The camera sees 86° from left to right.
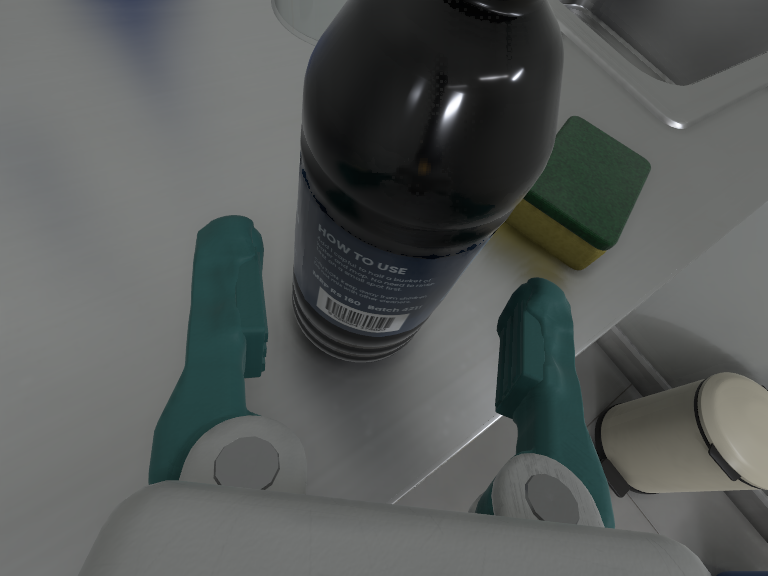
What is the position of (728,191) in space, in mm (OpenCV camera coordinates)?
(284, -80, 337)

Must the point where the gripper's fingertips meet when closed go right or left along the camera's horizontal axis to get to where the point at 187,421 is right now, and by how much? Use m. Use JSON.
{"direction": "left", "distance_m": 0.033}

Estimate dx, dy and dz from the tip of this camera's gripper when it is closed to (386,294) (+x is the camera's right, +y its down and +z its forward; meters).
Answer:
(-0.001, 0.005, 0.006)

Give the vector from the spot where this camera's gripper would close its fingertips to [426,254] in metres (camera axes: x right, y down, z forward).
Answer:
(0.010, -0.006, -0.013)

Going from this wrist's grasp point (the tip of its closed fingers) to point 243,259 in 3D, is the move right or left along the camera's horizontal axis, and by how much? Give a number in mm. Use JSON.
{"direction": "left", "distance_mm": 35}

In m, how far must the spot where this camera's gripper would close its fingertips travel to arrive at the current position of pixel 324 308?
0.04

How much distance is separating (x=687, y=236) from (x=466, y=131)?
30.0 cm

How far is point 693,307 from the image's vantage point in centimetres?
107.2

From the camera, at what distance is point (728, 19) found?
26.08 inches

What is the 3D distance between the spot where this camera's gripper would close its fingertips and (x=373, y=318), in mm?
27

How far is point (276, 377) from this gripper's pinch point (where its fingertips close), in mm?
94

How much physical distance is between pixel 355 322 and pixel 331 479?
0.242ft

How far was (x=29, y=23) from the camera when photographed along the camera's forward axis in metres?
0.26

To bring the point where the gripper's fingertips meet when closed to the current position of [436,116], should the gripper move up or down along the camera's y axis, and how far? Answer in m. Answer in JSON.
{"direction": "up", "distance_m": 0.030}

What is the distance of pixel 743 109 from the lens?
409mm

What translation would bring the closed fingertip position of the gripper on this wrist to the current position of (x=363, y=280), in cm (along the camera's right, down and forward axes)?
(-0.8, 0.1, 0.1)

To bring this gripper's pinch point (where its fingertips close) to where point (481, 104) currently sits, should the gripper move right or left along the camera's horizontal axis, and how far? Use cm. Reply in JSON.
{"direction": "right", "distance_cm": 1.7}

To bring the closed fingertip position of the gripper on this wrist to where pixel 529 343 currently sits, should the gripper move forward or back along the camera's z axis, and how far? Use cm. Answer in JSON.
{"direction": "back", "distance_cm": 2.2}

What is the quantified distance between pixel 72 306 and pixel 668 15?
967 millimetres

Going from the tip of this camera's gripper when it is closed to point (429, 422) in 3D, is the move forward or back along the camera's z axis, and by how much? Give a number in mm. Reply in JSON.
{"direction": "forward", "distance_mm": 72}
